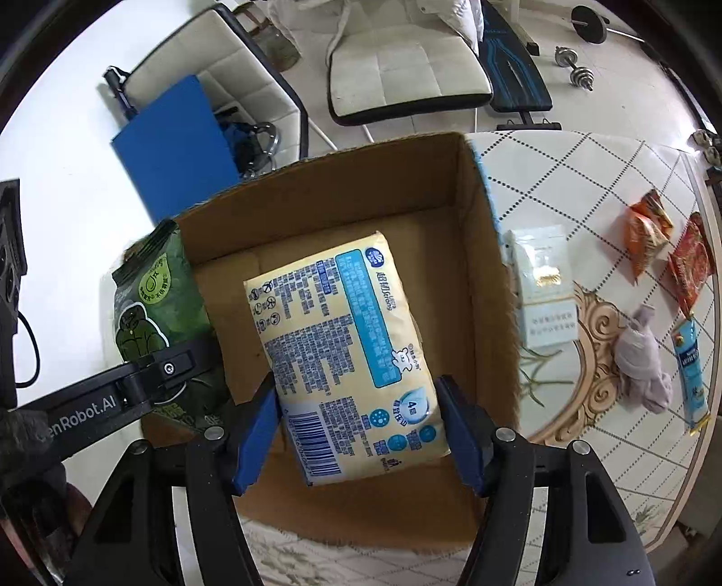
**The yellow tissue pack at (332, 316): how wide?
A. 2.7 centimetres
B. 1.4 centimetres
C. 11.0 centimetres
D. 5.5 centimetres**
D.

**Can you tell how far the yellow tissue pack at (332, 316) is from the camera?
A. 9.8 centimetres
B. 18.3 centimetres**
A.

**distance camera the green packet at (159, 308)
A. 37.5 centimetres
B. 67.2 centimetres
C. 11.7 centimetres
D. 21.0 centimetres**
C.

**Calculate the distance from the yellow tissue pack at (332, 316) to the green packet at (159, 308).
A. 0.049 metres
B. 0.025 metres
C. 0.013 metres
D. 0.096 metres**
D.

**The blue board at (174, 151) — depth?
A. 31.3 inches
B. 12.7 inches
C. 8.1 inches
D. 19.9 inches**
D.

